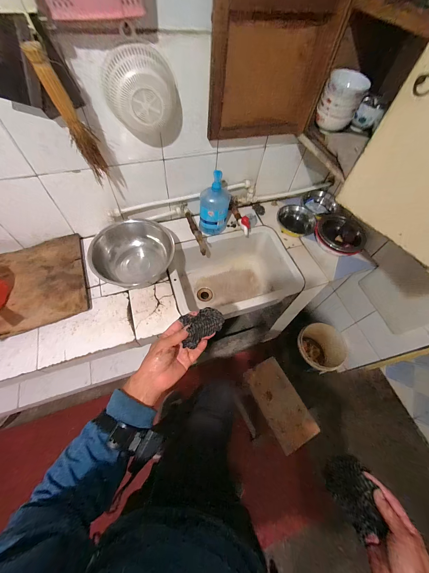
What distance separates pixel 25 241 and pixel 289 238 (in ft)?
3.788

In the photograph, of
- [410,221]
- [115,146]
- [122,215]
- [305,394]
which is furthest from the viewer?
[305,394]

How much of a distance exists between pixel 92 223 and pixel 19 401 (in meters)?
0.873

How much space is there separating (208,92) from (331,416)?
177.0cm

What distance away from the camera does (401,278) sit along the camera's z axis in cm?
93.0

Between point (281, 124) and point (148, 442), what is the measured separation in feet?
3.325

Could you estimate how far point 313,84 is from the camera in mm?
705

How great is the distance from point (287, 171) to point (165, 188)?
0.562m

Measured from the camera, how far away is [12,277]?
83.5cm

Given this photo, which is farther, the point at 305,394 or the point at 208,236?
the point at 305,394

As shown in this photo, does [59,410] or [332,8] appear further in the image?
[59,410]

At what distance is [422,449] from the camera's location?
1235mm

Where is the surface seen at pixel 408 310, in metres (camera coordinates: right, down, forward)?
(0.817, 0.101, 0.935)

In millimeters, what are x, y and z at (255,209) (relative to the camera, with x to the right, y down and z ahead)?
(202, -380, 1103)

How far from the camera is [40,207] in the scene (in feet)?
2.757

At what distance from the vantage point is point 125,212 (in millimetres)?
908

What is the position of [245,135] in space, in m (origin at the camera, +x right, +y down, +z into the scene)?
(0.113, -0.554, 0.818)

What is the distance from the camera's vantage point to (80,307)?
0.788 m

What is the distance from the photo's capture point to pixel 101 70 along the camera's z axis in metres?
0.562

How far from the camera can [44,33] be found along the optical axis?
1.580 ft

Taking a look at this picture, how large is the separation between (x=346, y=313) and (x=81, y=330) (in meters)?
1.296

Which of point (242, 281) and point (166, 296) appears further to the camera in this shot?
point (242, 281)

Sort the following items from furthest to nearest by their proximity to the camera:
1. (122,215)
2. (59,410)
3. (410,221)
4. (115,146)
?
(59,410), (122,215), (115,146), (410,221)
